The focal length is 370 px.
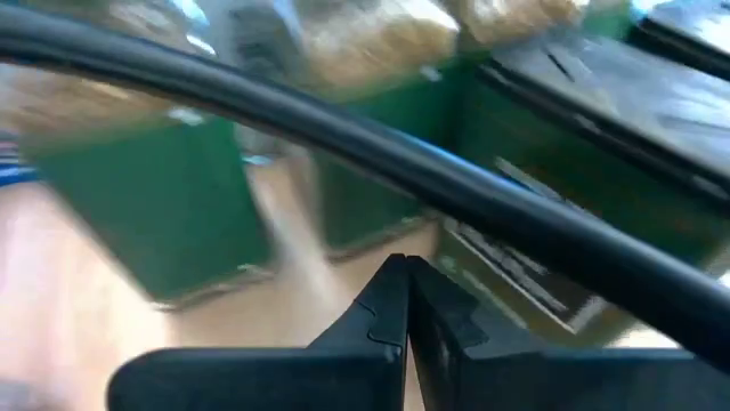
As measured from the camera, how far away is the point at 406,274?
90mm

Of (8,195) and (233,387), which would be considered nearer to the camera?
(233,387)

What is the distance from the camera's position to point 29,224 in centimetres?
33.3

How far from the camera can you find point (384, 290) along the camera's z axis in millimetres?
80

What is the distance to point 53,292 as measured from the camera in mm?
288

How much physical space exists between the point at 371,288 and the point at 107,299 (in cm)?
29.4

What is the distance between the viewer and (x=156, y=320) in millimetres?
275

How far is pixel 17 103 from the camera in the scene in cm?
7.0

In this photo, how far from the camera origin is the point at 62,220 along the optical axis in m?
0.336

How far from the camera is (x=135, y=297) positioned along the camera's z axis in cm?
28.7

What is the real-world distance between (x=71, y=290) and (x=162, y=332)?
91 mm

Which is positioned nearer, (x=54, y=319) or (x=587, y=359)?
(x=587, y=359)

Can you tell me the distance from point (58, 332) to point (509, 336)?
0.332 m

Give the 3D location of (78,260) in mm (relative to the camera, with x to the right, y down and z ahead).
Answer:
(-247, 46, 308)

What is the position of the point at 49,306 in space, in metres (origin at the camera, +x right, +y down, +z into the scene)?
(-0.246, 0.076, 0.280)

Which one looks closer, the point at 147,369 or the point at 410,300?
the point at 147,369
